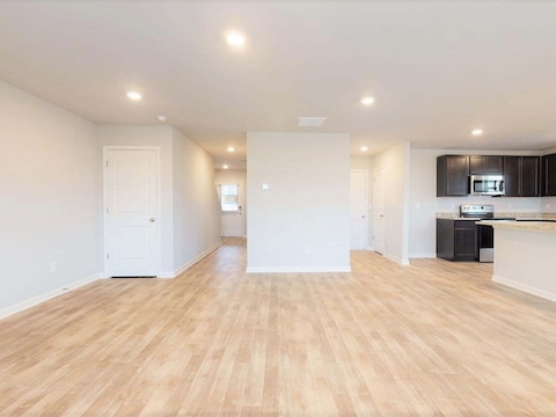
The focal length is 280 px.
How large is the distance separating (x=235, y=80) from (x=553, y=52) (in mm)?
2872

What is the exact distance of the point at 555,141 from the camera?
5.45m

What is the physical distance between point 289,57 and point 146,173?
3341 millimetres

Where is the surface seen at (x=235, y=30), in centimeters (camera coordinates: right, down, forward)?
(-31, -134, 213)

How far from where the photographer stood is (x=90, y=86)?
3.23 meters

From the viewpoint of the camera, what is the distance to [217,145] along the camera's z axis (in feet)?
20.5

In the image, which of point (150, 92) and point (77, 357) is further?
point (150, 92)

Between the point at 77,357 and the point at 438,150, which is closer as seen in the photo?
the point at 77,357

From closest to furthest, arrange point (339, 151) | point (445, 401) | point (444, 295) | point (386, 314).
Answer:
1. point (445, 401)
2. point (386, 314)
3. point (444, 295)
4. point (339, 151)

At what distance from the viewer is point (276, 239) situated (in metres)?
5.15

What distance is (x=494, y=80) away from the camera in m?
2.83

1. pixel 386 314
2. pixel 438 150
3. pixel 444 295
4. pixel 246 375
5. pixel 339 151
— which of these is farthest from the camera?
pixel 438 150

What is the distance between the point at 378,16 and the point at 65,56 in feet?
8.74

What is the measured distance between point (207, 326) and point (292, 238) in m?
2.56

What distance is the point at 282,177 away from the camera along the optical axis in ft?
16.8

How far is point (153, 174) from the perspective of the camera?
4801 mm

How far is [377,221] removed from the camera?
23.5 feet

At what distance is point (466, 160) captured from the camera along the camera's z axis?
6075 mm

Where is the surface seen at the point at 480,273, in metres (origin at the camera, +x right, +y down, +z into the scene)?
(3.61, 1.16, 4.83)

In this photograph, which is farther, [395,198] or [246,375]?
[395,198]

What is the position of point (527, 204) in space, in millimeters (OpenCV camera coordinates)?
(5939, -97, 6386)

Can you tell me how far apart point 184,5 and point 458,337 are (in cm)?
346

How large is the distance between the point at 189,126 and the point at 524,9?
14.2 ft
